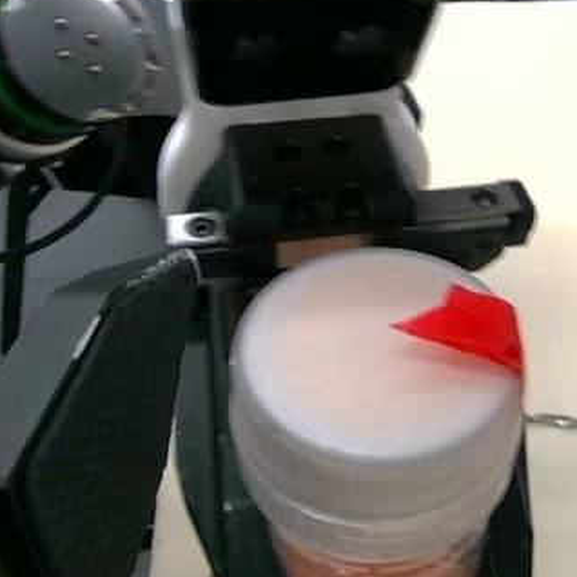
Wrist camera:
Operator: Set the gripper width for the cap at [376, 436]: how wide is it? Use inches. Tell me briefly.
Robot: Approximately 1.5 inches.
